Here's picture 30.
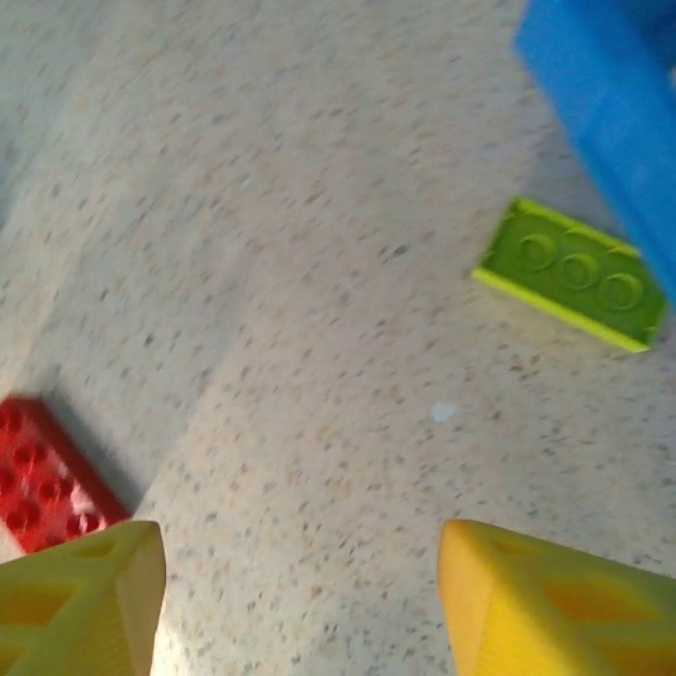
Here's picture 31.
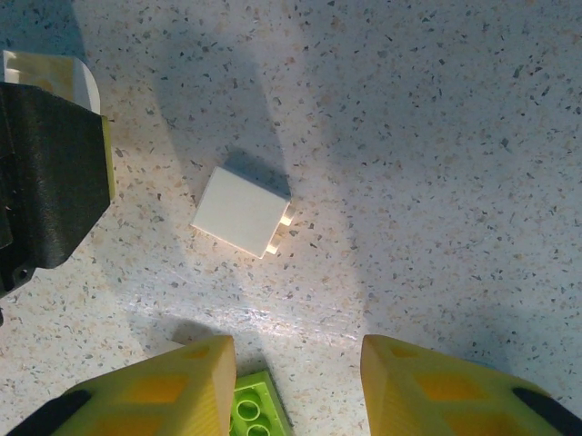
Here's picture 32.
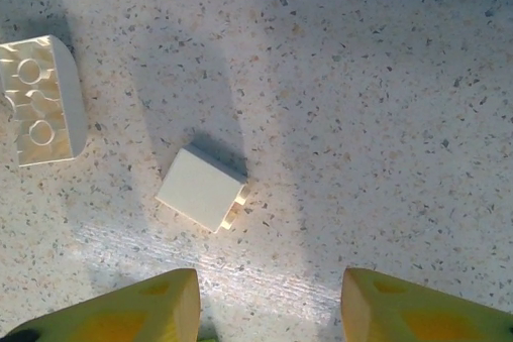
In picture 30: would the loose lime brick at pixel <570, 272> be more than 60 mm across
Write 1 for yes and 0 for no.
0
